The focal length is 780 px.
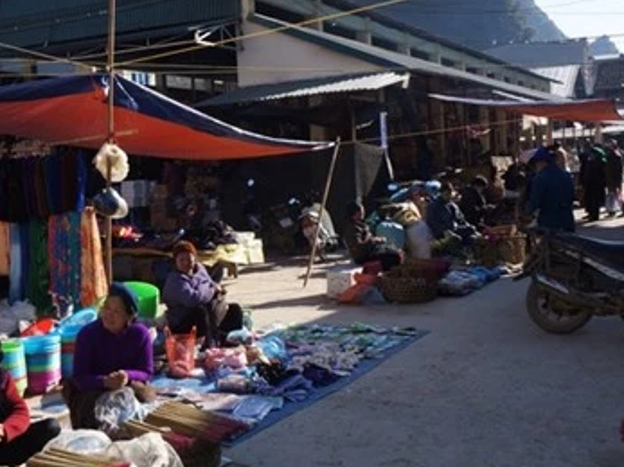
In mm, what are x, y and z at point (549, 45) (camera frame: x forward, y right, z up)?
(45458, 13164, 10571)

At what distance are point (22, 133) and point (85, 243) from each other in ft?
5.98

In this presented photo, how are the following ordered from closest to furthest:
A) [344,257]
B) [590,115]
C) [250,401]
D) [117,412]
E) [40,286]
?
[117,412] < [250,401] < [40,286] < [344,257] < [590,115]

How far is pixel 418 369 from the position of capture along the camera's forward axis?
5.94 meters

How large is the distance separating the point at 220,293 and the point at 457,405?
243cm

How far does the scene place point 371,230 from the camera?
10564 millimetres

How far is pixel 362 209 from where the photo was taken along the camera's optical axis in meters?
11.5

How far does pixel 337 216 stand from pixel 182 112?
20.0 ft

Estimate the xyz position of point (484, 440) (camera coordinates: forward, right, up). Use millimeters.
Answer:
(4439, 920, -1121)

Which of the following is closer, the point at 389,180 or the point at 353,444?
the point at 353,444

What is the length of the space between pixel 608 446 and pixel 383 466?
1.19 meters

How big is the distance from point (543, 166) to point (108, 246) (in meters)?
4.66

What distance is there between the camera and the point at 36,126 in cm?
724

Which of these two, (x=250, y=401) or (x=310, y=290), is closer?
(x=250, y=401)

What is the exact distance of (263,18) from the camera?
14415mm

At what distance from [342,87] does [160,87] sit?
451 cm

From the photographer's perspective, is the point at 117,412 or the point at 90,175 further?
the point at 90,175

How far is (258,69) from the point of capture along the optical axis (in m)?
14.1

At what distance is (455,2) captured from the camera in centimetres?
5404

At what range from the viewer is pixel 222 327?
665 cm

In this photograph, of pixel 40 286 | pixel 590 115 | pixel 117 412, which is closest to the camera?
pixel 117 412

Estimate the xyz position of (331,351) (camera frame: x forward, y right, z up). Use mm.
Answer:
(6347, 146, -936)

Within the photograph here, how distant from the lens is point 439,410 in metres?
4.99
